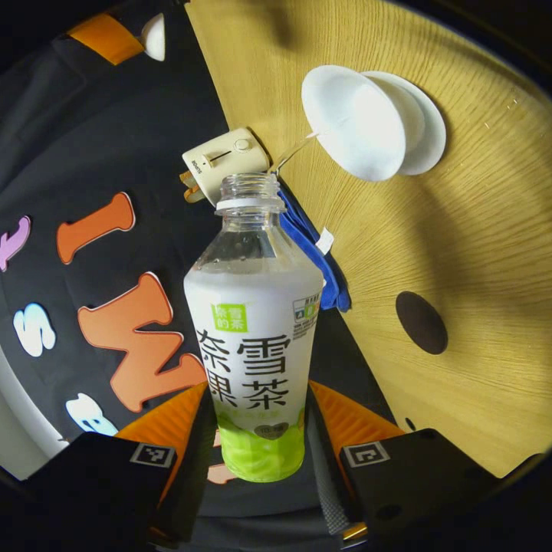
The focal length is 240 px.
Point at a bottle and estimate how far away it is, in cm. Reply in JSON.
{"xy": [252, 284], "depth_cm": 8.1}
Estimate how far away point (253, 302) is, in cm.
8.2
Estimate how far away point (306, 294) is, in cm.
8.7
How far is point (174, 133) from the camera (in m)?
0.563
